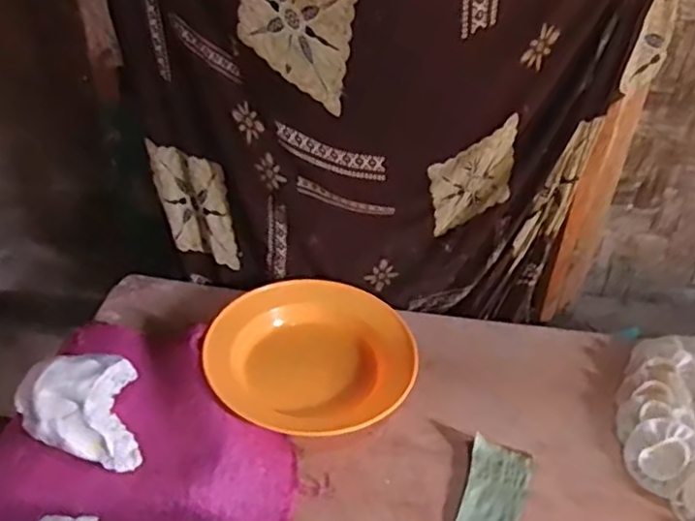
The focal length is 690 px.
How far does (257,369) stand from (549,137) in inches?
15.23

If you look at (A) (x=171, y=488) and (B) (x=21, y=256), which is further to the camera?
(B) (x=21, y=256)

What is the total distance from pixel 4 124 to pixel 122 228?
0.715 ft

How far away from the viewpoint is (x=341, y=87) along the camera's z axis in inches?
27.06

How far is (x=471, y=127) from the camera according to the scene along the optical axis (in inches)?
27.58

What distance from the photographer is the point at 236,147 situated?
0.74m

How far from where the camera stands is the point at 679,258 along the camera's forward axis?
95.3 cm

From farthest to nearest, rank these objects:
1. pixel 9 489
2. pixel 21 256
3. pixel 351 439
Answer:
pixel 21 256, pixel 351 439, pixel 9 489

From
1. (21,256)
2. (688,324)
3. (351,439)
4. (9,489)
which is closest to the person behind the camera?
(9,489)

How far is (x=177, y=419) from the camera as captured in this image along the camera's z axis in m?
0.68

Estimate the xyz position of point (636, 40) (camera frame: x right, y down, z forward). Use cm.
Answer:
(26.5, -20.2, 62.9)

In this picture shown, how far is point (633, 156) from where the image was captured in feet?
2.83

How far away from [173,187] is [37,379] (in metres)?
0.26

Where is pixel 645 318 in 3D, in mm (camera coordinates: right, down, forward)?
(420, 81, 968)

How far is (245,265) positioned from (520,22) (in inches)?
16.62

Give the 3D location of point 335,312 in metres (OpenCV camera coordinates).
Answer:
(-0.013, 0.060, 0.793)

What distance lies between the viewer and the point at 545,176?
0.72 metres

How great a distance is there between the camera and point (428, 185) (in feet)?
2.46

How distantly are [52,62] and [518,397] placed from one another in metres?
0.71

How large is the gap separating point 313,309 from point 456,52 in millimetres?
323

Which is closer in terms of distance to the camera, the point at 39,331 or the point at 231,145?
the point at 231,145

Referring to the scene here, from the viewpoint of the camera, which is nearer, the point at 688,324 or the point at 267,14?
the point at 267,14

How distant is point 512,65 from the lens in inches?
25.74
